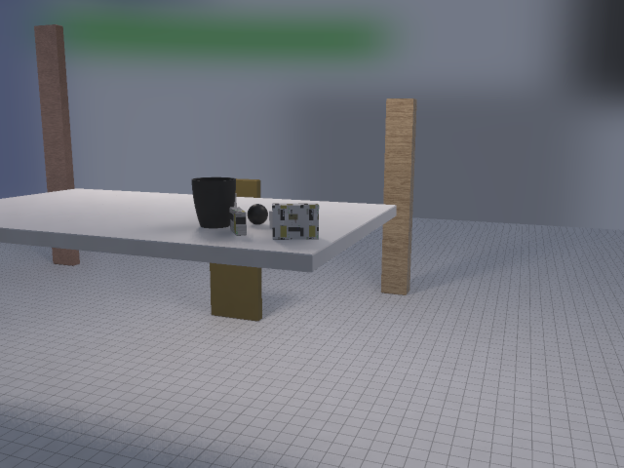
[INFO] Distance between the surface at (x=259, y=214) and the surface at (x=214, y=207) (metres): 0.095
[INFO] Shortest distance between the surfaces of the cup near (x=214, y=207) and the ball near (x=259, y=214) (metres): 0.029
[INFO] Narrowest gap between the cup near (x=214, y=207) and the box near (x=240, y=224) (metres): 0.013
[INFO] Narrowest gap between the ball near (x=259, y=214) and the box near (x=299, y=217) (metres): 0.120
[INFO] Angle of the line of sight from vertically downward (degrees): 79
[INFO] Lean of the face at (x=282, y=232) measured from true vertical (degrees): 0
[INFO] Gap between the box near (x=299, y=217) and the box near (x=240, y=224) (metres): 0.052
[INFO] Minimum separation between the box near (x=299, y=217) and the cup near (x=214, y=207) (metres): 0.129
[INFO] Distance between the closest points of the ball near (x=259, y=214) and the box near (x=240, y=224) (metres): 0.038
